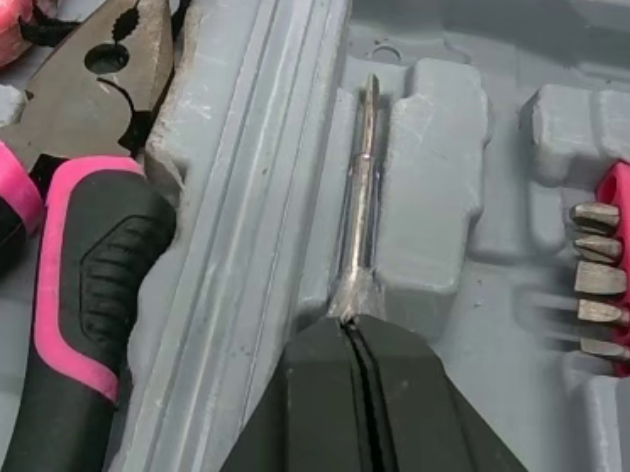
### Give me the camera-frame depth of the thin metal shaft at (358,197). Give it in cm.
Roughly 13.0 centimetres.

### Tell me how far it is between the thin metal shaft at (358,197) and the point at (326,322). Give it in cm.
Just about 3.7 centimetres.

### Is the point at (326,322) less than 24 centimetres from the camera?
Yes.

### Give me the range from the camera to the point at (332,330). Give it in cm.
It's roughly 9.5 centimetres from the lens.

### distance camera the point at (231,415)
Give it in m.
0.099 metres from the camera.

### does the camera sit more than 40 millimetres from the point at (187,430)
Yes.

